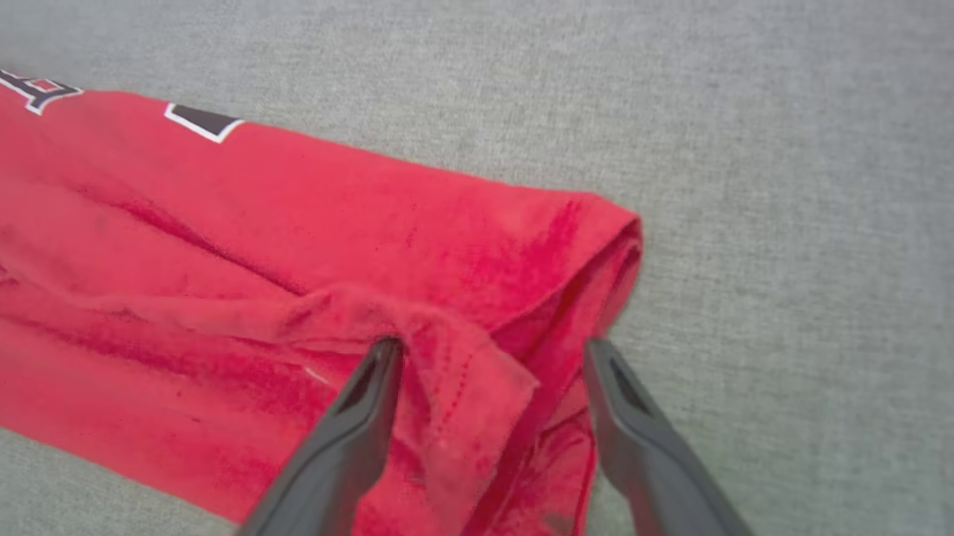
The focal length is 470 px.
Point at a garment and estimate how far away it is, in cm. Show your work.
Pixel: (157, 260)
Edges: (179, 497), (272, 128)
Apparent size = √((272 - 179)² + (497 - 128)²) = 381 px
True size ≈ 12.7 cm
Distance from the camera = focal length × true size / apparent size = 470 × 12.7 / 381 = 15.7 cm
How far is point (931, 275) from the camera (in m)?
0.121
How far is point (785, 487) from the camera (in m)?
0.114
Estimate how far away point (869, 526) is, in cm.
10.9
